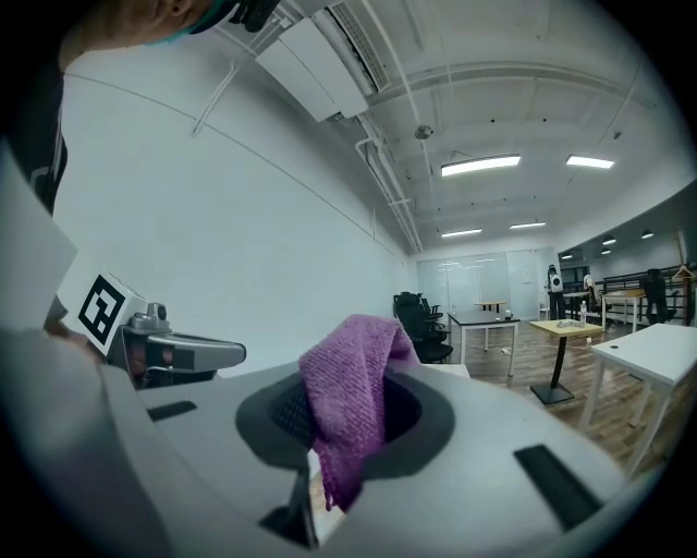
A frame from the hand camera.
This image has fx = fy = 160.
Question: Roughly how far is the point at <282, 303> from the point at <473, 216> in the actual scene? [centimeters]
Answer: About 601 cm apart.

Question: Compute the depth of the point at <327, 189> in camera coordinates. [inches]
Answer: The point at <327, 189> sits about 65 in away.

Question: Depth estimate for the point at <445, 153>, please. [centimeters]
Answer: Roughly 230 cm from the viewpoint.

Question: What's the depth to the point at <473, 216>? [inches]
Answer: Depth: 173 in.

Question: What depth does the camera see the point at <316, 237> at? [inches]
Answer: I'd estimate 57 in.

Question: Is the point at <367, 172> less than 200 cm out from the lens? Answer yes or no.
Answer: No

